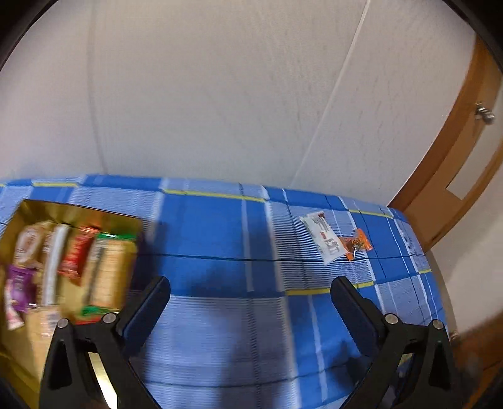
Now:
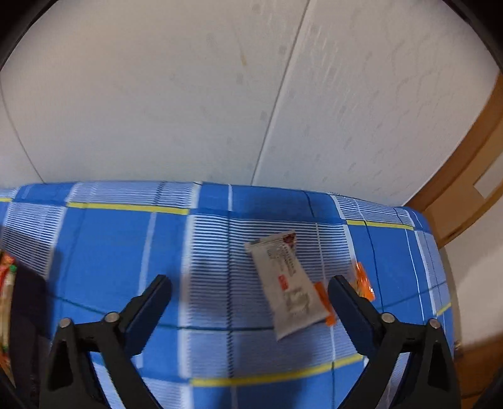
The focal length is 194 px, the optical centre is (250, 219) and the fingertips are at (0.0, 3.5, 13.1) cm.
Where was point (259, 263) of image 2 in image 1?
[309, 225]
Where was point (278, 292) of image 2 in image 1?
[322, 240]
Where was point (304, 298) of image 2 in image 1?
[335, 243]
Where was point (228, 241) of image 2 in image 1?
[290, 215]
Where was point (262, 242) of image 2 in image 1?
[308, 216]
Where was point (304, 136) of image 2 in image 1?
[323, 160]
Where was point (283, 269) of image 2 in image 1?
[322, 228]
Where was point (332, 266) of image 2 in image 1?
[344, 232]
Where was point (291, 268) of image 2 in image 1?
[326, 228]
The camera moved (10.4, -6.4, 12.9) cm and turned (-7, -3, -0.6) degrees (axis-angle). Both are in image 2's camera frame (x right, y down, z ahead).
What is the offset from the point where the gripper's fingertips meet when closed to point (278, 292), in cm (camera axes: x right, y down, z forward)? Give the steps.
Match in image 1: (322, 240)
Lens distortion: small
Corrected for the turn = (322, 240) rotated by (7, 3, 0.6) degrees = (333, 217)
Shift in y = 217 - 292 = -75 px
Pixels from centre = 217 - 219 = -2 px
Depth = (focal length * move down - pixels from centre * move ahead) / shift = (194 * (-6.4) - (-2) * 12.9) / (-75) = (-1241.6 - (-25.8)) / (-75) = -1215.8 / (-75) = 16.2 cm
Right of the camera ~ 2.5 cm
Down from the camera ~ 6.4 cm
From the fingertips = (right, down, depth) - fingertips = (2.5, 6.4, 16.2) - (0.0, 3.5, 13.1) = (2.5, 2.9, 3.1) cm
Is that point where the fingertips would close? no
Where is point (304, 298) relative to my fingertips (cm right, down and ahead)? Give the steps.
Match in image 1: (335, 243)
Lens distortion: small
Corrected for the turn = (335, 243) rotated by (7, 3, 0.6) degrees = (347, 220)
Shift in y = 220 - 298 = -78 px
Pixels from centre = 220 - 219 = 1 px
Depth = (focal length * move down - pixels from centre * move ahead) / shift = (194 * (-6.4) - 1 * 12.9) / (-78) = (-1241.6 - 12.9) / (-78) = -1254.5 / (-78) = 16.1 cm
Right of the camera ~ 4.9 cm
Down from the camera ~ 7.1 cm
From the fingertips = (right, down, depth) - fingertips = (4.9, 7.1, 16.1) - (0.0, 3.5, 13.1) = (4.9, 3.6, 3.0) cm
Is that point where the fingertips would close? no
